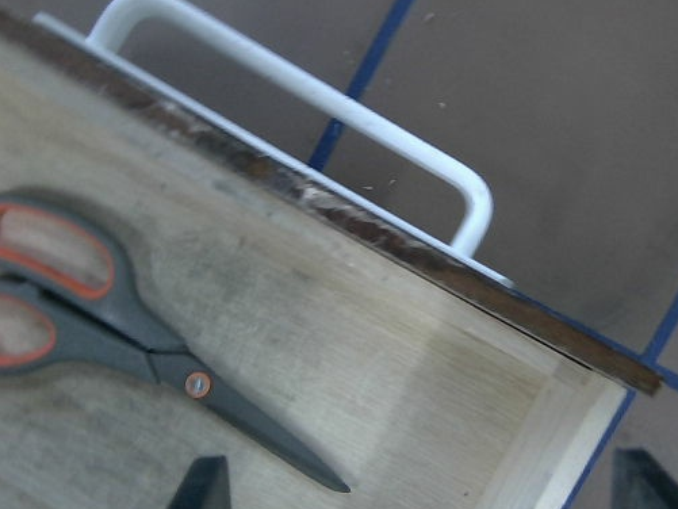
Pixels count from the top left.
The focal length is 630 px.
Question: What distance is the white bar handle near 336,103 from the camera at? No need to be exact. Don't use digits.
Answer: two hundred forty-three millimetres

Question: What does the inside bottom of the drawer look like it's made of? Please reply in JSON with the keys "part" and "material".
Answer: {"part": "drawer bottom", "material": "wood"}

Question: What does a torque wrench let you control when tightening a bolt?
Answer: How much turning force is applied

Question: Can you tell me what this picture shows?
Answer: A view from above into an open wooden drawer with a pair of grey and orange scissors inside, a white bar handle on its front, and a brown tiled surface with blue lines beyond it.

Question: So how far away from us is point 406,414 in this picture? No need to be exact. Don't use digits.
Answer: two hundred eighty millimetres

